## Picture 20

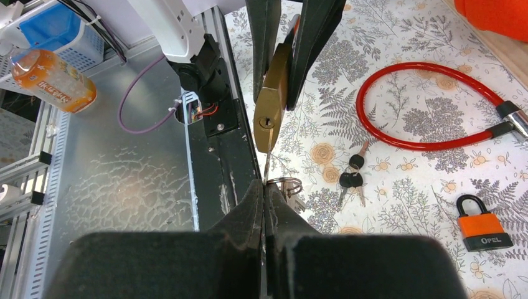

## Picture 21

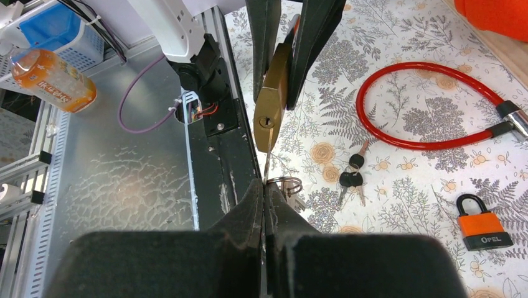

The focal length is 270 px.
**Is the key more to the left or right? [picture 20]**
right

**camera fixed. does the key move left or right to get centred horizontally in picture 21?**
left

